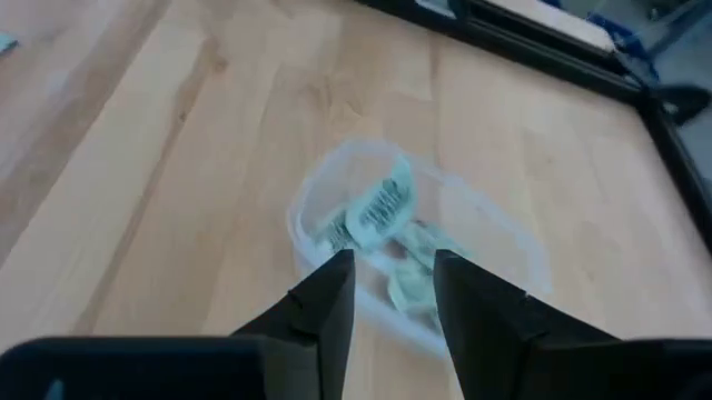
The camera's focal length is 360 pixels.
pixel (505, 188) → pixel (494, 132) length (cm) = 6
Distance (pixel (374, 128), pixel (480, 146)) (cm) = 10
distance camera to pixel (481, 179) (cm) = 30
